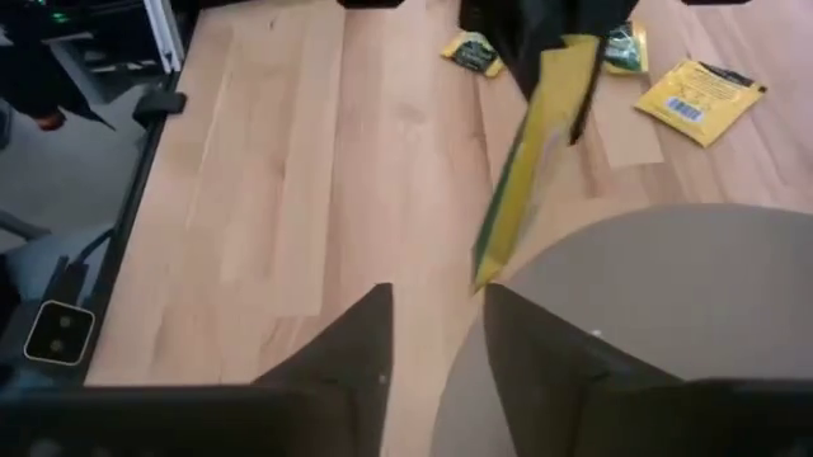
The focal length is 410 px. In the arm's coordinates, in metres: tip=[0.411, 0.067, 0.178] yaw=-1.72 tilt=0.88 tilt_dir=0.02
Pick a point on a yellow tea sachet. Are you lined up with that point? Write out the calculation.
Yellow tea sachet: pixel (470, 51)
Spot straight below the gripper: (474, 394)
Offset right in the picture ≈ 0.022 m
Offset up in the picture ≈ 0.314 m
Picture right, in the arm's axes = (cos(yaw), sin(yaw)) = (cos(-1.72), sin(-1.72)) = (-0.149, -0.989)
Picture up, in the arm's axes = (-sin(yaw), cos(yaw)) = (0.989, -0.149)
Move = offset right × picture right + offset up × picture up = 0.022 × (-0.149, -0.989) + 0.314 × (0.989, -0.149) = (0.307, -0.069) m
Goal = tip + move = (0.411, 0.067) + (0.307, -0.069) = (0.718, -0.002) m
Distance to move = √(0.307² + (-0.069)²) = 0.315 m
Lined up (within 0.02 m)? 0.315 ≥ 0.02, so no
